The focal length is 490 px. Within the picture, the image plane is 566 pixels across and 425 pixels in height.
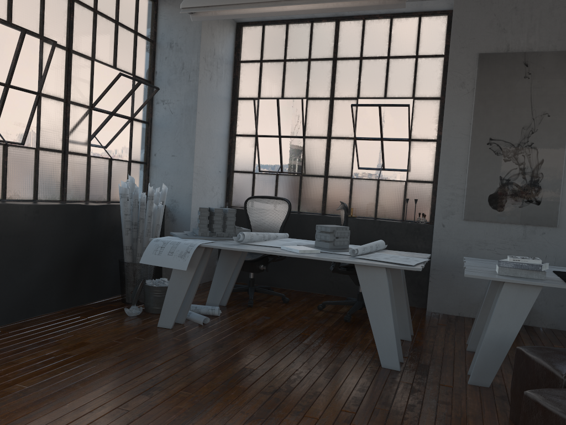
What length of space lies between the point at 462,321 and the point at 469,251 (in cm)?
70

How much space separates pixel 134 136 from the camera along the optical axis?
5315mm

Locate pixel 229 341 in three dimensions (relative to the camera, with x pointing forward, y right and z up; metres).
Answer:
(3.63, -0.40, -0.85)

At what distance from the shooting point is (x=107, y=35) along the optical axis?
479 cm

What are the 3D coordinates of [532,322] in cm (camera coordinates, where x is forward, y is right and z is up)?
(476, 243, -94)

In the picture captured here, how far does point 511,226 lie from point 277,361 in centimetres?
288

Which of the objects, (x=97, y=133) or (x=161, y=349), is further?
(x=97, y=133)

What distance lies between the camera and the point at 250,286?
5095 millimetres

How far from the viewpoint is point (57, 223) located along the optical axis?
13.3 feet

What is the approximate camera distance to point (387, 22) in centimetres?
544

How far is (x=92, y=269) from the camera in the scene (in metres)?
4.48

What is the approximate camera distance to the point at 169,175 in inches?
216

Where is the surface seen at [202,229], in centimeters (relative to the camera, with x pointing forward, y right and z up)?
(413, -68, -3)

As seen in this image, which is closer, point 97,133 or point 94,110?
point 94,110

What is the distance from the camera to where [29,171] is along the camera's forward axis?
13.3ft

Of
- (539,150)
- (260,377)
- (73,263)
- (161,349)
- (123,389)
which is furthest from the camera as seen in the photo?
(539,150)

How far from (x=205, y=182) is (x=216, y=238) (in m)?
1.74

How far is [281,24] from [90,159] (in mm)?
2789

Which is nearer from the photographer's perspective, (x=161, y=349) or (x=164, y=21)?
(x=161, y=349)

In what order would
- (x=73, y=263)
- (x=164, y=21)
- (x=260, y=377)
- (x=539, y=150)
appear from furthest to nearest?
1. (x=164, y=21)
2. (x=539, y=150)
3. (x=73, y=263)
4. (x=260, y=377)

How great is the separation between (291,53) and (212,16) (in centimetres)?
176

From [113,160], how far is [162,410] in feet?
10.5

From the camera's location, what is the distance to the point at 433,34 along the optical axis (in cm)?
528
